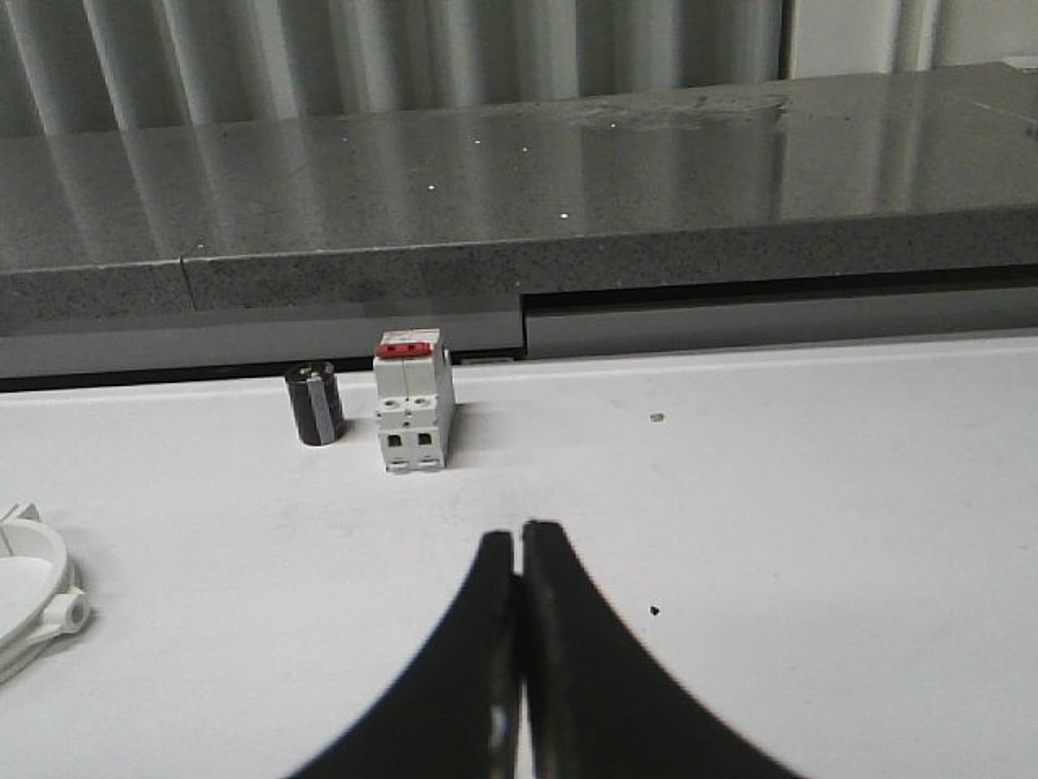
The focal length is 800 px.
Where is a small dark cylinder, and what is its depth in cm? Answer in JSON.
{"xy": [312, 380], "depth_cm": 48.3}
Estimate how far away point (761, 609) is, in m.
0.349
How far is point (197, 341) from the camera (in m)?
0.594
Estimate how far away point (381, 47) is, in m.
1.016
